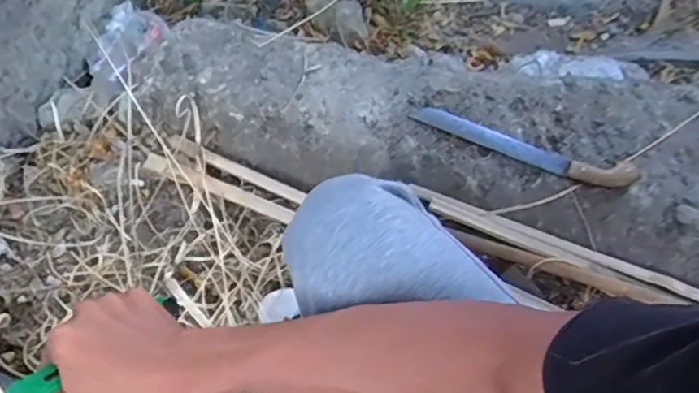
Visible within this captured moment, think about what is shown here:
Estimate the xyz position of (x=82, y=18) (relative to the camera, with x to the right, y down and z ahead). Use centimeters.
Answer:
(-46.5, -31.1, 104.4)

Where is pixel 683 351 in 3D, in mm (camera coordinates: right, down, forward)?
(171, 79, 306)

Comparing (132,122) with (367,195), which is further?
(132,122)

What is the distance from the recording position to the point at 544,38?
48.98 inches

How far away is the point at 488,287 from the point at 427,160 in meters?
0.412

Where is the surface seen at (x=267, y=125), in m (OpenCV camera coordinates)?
(-0.123, -0.107, 0.898)

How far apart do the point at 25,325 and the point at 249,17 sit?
71.7cm

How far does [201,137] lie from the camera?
91.3 centimetres

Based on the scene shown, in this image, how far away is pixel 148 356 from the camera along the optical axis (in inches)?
17.00

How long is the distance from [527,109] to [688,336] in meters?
0.641

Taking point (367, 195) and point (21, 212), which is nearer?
point (367, 195)

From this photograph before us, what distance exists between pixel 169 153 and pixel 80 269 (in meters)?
0.203

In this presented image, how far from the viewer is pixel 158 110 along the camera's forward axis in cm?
91.3

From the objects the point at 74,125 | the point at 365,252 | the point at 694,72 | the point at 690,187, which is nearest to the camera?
the point at 365,252

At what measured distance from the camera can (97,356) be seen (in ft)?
1.386

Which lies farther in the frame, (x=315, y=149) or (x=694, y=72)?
(x=694, y=72)

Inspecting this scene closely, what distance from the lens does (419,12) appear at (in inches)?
49.75

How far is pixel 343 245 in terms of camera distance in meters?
0.449

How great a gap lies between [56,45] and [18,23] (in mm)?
103

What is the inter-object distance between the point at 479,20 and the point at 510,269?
0.619m

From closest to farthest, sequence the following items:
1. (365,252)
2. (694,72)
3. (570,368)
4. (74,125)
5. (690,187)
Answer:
1. (570,368)
2. (365,252)
3. (690,187)
4. (74,125)
5. (694,72)

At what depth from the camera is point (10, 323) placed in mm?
793

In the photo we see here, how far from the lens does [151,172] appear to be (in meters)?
0.880
